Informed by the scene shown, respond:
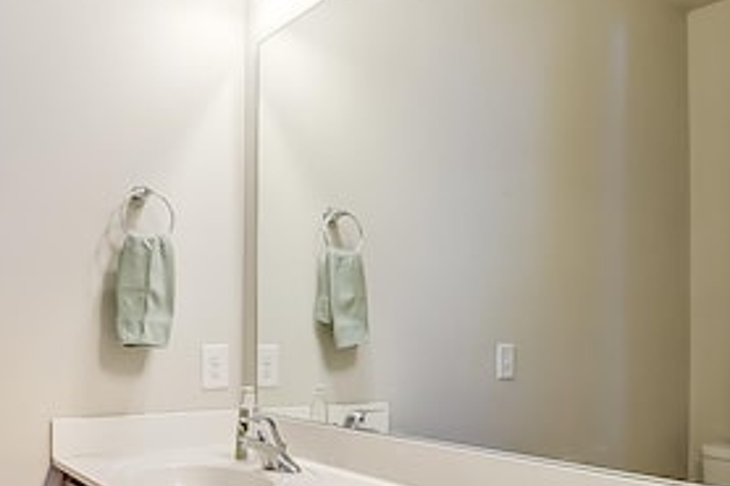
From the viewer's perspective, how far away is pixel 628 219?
1390 millimetres

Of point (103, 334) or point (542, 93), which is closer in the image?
point (542, 93)

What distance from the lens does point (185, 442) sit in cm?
214

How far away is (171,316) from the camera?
2.13 meters

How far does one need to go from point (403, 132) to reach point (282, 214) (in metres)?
0.48

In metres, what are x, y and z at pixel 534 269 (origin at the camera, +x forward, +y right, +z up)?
(1.54, 0.32, -0.06)

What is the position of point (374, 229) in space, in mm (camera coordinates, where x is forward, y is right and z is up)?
(1971, 18, 24)

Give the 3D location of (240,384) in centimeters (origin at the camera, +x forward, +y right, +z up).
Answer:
(230, -37, -42)

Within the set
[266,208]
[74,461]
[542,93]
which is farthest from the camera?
[266,208]

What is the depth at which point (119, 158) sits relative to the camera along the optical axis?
2.14 metres

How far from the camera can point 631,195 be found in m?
1.39

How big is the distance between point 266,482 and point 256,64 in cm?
122

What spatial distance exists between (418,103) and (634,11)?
0.56m

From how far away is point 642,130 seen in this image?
139 centimetres

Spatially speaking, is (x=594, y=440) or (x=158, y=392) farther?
(x=158, y=392)

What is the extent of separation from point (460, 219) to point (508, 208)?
15cm

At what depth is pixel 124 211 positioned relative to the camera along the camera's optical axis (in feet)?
6.99

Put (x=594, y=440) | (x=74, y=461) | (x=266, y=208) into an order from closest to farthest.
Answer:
(x=594, y=440) < (x=74, y=461) < (x=266, y=208)

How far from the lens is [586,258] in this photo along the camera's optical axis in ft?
4.73

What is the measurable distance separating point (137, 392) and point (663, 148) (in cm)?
144

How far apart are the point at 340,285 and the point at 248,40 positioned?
85 centimetres

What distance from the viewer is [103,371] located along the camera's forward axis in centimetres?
204
